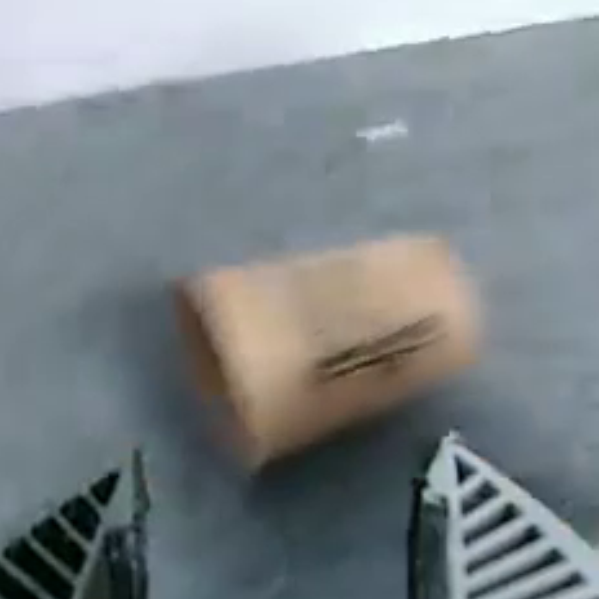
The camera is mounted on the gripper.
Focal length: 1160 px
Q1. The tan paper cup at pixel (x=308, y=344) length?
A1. 4.1 inches

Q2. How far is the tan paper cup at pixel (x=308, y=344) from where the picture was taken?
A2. 14.6 inches

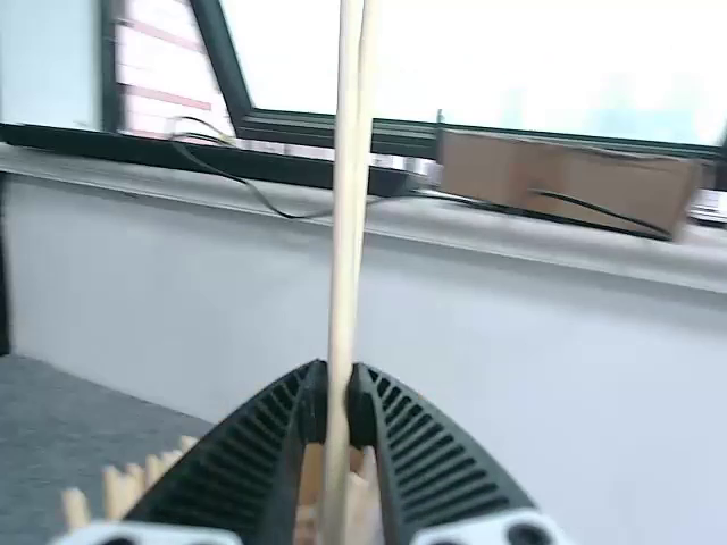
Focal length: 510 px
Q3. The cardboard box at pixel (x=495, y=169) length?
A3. 6.6 inches

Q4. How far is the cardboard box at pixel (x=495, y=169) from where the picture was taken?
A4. 15.0 inches

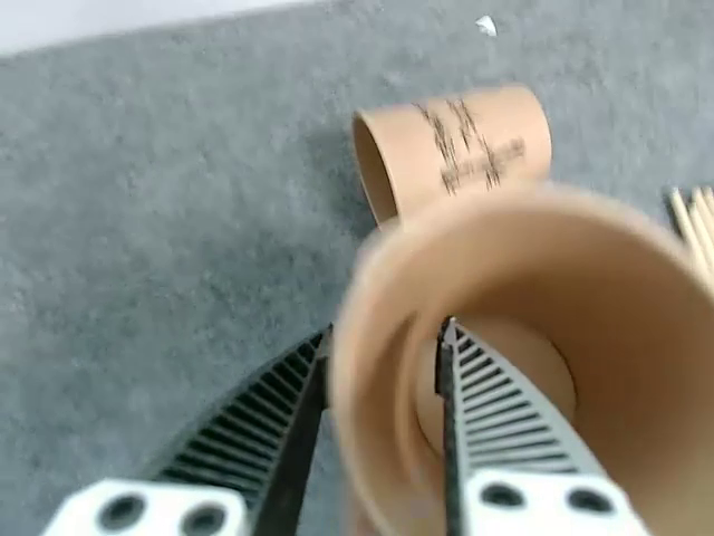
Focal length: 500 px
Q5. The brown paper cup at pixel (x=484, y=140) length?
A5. 4.1 inches

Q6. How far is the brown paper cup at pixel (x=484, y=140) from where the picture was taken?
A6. 9.9 inches

